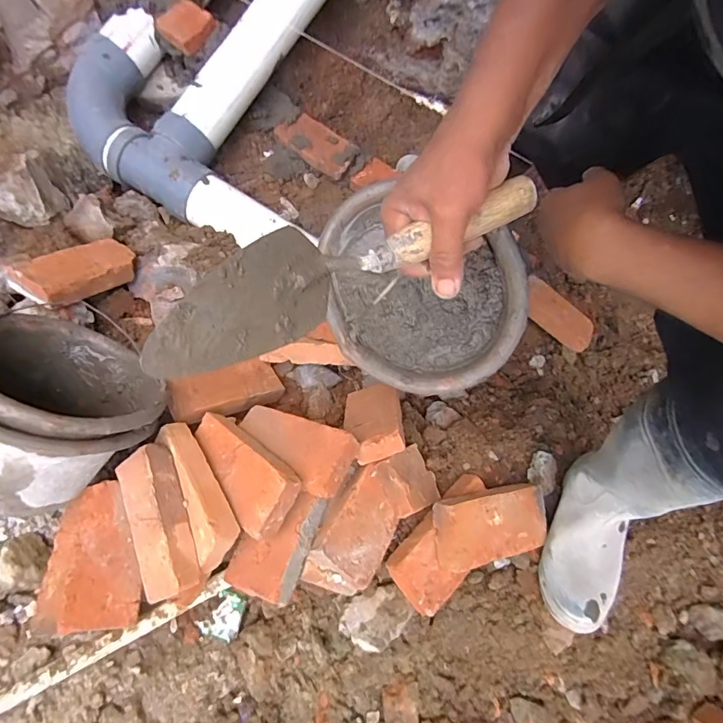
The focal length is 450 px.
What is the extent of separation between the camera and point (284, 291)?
1.069 ft

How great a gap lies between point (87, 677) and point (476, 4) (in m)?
1.454

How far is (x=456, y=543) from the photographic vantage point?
0.622 metres

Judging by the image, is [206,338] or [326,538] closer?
[206,338]

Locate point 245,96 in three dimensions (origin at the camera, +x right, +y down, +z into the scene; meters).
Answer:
(-0.263, -0.601, 1.029)

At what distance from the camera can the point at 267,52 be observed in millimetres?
1021

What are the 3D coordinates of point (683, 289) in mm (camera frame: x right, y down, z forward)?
(242, -54, 341)

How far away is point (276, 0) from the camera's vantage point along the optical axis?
101.7 centimetres

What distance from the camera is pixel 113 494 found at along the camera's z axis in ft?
2.110

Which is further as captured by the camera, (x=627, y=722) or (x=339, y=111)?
(x=339, y=111)

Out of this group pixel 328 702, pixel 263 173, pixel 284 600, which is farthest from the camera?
pixel 263 173

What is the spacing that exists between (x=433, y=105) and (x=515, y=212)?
115.7 cm

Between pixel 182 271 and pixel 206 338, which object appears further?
pixel 182 271

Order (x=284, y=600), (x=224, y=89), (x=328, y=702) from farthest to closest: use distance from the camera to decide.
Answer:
(x=224, y=89) > (x=328, y=702) > (x=284, y=600)

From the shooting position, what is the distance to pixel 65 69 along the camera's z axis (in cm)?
110.7

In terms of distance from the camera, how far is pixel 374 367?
572mm

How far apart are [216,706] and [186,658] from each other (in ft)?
0.265

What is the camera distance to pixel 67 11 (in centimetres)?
105.5

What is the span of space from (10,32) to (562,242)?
4.219 ft

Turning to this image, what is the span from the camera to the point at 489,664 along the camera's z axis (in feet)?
2.261

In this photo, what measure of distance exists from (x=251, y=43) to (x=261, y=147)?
21.2cm

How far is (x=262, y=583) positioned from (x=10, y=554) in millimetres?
382

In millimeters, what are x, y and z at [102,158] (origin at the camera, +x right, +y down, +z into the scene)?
(-552, -432, 964)
